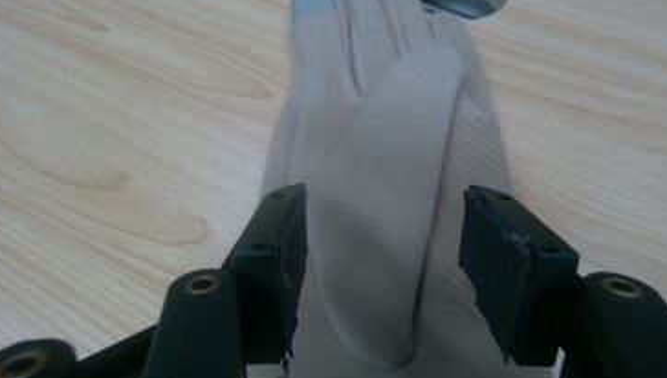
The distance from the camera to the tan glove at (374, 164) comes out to 4.7 inches.
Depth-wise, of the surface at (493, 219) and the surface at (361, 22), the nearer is the surface at (493, 219).
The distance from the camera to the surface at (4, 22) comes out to 8.1 inches.
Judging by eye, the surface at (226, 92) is 6.8 inches from the camera.
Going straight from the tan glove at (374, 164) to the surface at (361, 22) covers 3.0 inches.
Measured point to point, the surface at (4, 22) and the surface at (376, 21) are 7.4 inches apart.
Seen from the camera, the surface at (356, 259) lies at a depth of 4.1 inches.
